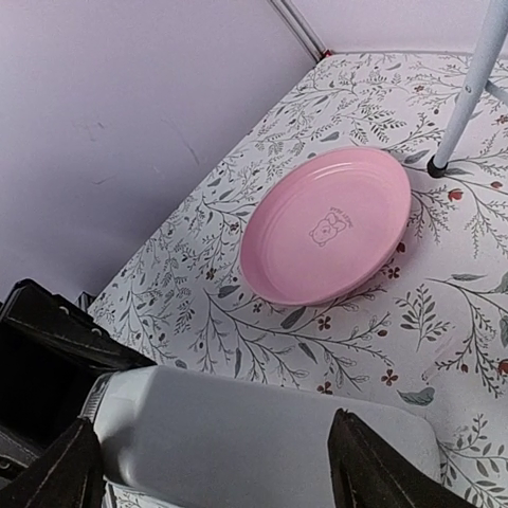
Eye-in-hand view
(1) How much distance separates the camera from the pink plate @ column 328, row 222, in millimeters? No need to be exact.
Solution: 367
(2) What's the left-right separation from the fingertips to the pink plate @ column 328, row 222, in millimeters? No need to be exact.
Solution: right: 122
